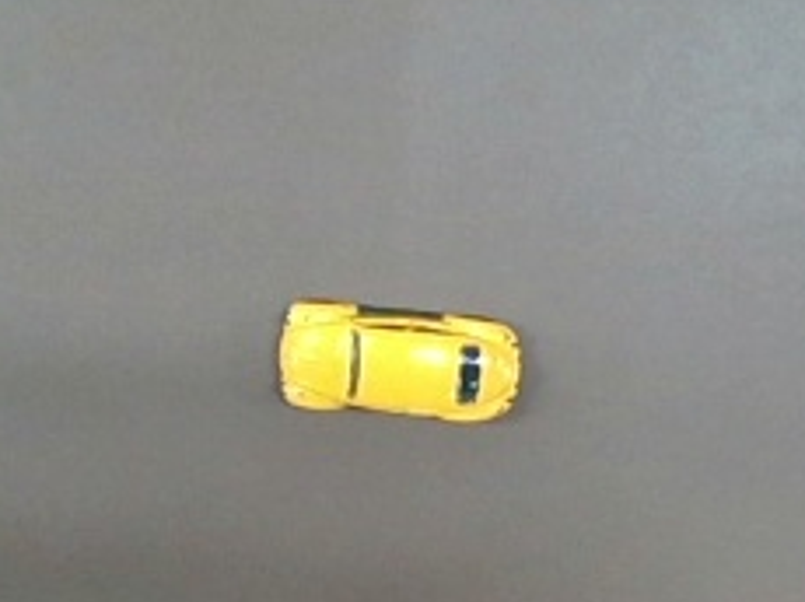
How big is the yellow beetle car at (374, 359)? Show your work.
Physical span ~ 10.3 cm
Edge pixels: (280, 351), (520, 373)
Span in the image = sqrt((520 - 280)**2 + (373 - 351)**2) = 241 px
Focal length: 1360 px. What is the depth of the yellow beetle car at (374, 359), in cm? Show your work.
Distance = focal length * physical span / span in the image = 1360 * 10.3 / 241 = 58.1 cm
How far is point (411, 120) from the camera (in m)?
0.591
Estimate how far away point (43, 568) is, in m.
0.638
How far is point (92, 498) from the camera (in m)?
0.630
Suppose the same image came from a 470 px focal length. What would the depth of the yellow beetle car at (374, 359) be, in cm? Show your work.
Distance = focal length * physical span / span in the image = 470 * 10.3 / 241 = 20.1 cm
